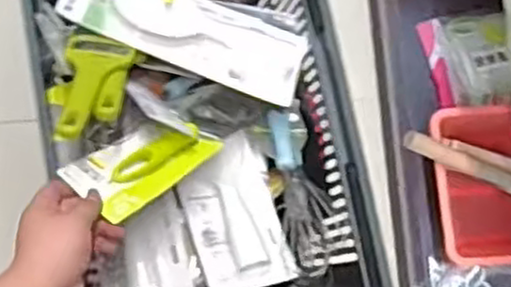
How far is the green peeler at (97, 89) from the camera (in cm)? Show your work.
Endpoints: (106, 40), (70, 141)
True size ≈ 10.4 cm
Size in the image = sqrt((106 - 70)^2 + (141 - 40)^2) = 107 px
Focal length ≈ 740 px
Distance from the camera = focal length * true size / size in the image = 740 * 10.4 / 107 = 71.9 cm
